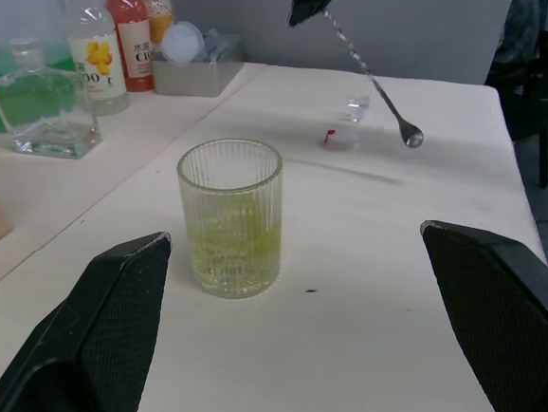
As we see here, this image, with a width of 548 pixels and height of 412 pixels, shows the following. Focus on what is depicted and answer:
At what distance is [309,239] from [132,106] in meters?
0.386

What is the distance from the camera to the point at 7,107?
40.5 centimetres

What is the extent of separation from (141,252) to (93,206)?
0.312 metres

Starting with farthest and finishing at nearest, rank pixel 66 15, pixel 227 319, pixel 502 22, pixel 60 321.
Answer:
1. pixel 502 22
2. pixel 66 15
3. pixel 227 319
4. pixel 60 321

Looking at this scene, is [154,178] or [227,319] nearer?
[227,319]

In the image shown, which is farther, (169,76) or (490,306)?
(169,76)

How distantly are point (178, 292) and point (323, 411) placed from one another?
12.7 cm

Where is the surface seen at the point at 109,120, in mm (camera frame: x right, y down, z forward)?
(-232, -120, 520)

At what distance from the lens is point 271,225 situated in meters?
0.254

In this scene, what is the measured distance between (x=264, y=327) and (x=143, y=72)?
488 mm

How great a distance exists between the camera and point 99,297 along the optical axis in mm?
64

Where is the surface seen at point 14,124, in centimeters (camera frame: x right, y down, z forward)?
(-29.5, -9.2, 41.4)

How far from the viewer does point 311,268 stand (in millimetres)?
291

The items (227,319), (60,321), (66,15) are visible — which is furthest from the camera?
(66,15)

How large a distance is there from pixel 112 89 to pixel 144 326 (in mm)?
511

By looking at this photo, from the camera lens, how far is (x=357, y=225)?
0.332m

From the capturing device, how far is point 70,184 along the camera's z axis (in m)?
0.389

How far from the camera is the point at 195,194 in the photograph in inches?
8.92

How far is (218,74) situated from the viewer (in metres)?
0.578

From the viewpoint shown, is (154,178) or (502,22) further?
(502,22)

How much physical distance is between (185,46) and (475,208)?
43.4cm

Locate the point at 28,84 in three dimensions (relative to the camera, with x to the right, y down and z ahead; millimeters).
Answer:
(-263, -131, 391)

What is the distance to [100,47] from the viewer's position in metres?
0.487
